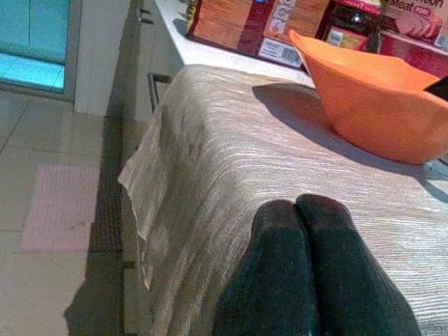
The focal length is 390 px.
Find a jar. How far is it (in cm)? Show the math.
Position in the image: (353, 17)
Endpoints: (329, 19), (376, 26)
Span in the image = √((376 - 329)² + (26 - 19)²) = 48 px
Real span ≈ 6.0 cm
Distance from the camera = focal length × real span / span in the image = 390 × 6.0 / 48 = 48.8 cm
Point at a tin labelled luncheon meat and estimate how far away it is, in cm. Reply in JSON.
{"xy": [426, 1], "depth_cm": 48.6}
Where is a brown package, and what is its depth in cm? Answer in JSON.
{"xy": [246, 5], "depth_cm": 48.5}
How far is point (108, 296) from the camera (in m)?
0.961
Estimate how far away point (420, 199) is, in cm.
24.8
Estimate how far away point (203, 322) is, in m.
0.191
